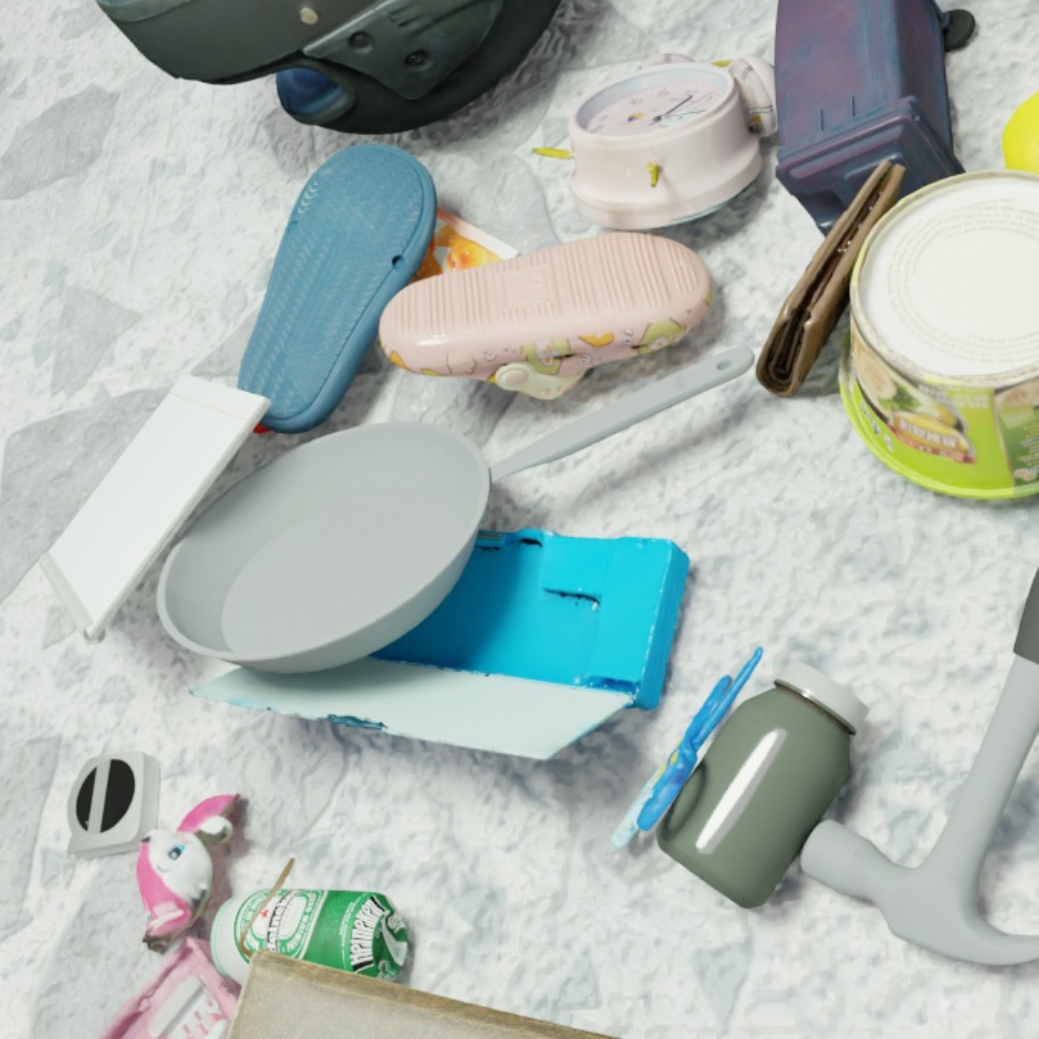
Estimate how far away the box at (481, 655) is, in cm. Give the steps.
Opposite edges: (208, 680), (656, 705)
Real span ≈ 24.9 cm
Apparent span = sqrt((656 - 208)^2 + (705 - 680)^2) = 449 px
Focal length ≈ 1400 px
Depth = focal length * real span / apparent span = 1400 * 24.9 / 449 = 77.6 cm
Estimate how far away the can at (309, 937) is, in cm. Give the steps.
Opposite edges: (209, 938), (409, 932)
Real span ≈ 10.6 cm
Apparent span = sqrt((409 - 209)^2 + (938 - 932)^2) = 200 px
Depth = focal length * real span / apparent span = 1400 * 10.6 / 200 = 74.2 cm
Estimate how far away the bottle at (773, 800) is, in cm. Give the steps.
Opposite edges: (833, 681), (701, 879)
Real span ≈ 11.1 cm
Apparent span = sqrt((833 - 701)^2 + (879 - 681)^2) = 238 px
Depth = focal length * real span / apparent span = 1400 * 11.1 / 238 = 65.3 cm
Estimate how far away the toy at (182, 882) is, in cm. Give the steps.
Opposite edges: (210, 797), (154, 951)
Real span ≈ 9.6 cm
Apparent span = sqrt((210 - 154)^2 + (951 - 797)^2) = 164 px
Depth = focal length * real span / apparent span = 1400 * 9.6 / 164 = 82.0 cm
